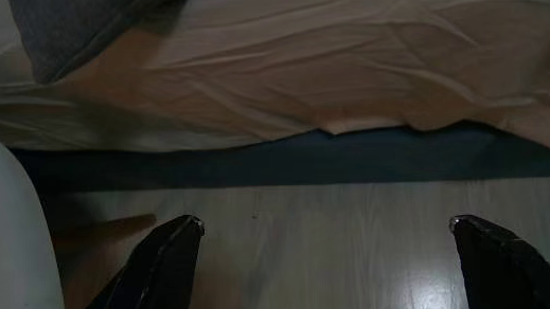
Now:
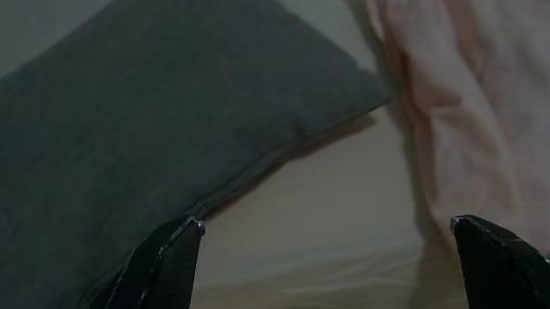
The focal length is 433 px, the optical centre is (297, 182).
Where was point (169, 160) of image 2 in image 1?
out of view
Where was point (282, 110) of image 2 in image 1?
out of view
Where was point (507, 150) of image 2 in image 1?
out of view
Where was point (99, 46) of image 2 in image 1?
out of view
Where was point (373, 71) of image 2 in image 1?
out of view
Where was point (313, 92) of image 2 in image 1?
out of view
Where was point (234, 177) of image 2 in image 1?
out of view
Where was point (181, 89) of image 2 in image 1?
out of view
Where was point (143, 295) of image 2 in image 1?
on the gripper
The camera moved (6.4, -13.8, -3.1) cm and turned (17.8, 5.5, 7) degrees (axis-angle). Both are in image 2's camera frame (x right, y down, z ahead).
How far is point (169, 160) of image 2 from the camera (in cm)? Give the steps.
In image 1: out of view, so can't triangulate
Depth by eye ≈ 35.9 cm
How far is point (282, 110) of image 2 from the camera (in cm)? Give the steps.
In image 1: out of view, so can't triangulate
Depth by eye ≈ 37.5 cm
